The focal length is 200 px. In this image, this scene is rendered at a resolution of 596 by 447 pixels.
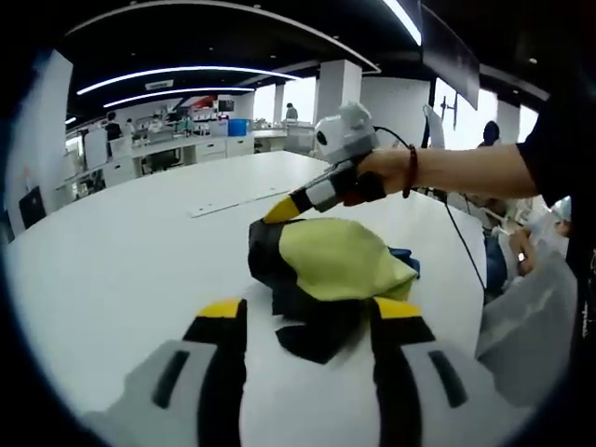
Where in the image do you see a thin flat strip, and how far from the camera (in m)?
[227, 204], 0.477 m

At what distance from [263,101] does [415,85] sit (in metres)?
4.779

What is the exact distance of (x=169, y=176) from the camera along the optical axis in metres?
0.704

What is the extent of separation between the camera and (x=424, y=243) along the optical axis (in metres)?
0.379

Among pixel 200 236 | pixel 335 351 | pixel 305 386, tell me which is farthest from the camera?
pixel 200 236

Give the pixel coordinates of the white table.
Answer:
[112,251]

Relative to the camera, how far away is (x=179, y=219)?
15.70 inches

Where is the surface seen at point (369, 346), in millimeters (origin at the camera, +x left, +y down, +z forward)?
(-72, 145, 181)

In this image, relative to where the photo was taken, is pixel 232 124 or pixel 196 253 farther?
pixel 232 124

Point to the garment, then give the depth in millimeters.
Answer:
(320, 269), 200 millimeters

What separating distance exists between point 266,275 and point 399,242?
0.287 meters

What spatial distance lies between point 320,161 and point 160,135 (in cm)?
427.8

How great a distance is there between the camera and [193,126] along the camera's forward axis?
4314mm

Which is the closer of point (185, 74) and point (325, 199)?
point (325, 199)

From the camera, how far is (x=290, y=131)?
105.47 inches

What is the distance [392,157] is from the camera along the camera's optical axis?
0.712 feet

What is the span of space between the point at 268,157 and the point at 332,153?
85.1 centimetres

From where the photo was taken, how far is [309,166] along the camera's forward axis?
89.5cm

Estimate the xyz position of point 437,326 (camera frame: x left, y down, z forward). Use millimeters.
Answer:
(-179, 146, 195)

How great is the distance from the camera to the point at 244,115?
5.851 m
